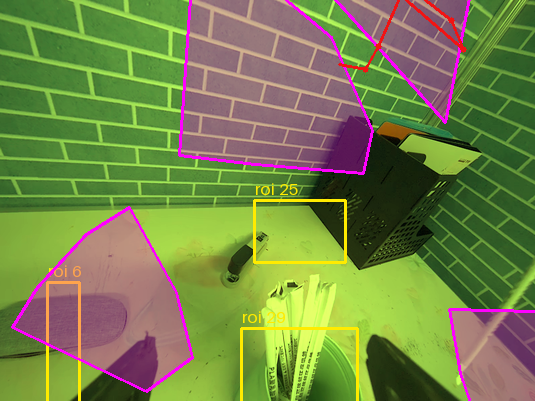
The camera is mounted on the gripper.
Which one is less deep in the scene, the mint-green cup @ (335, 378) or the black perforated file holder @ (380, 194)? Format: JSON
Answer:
{"answer": "mint-green cup"}
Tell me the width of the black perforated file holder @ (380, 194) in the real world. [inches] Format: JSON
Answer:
{"answer_in": 13.3}
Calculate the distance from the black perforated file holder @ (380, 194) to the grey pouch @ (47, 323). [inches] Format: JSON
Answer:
{"answer_in": 24.2}
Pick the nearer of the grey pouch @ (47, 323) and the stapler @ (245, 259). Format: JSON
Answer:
{"answer": "grey pouch"}
